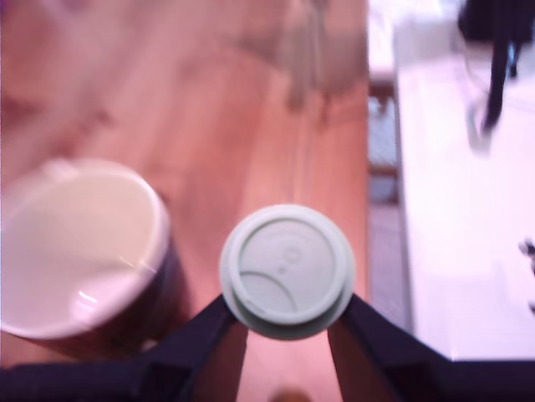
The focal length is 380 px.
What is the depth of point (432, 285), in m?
0.210
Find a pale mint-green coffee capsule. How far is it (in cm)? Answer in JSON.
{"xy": [287, 269], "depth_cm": 9.7}
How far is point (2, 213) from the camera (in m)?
0.171
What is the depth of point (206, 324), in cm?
9.4
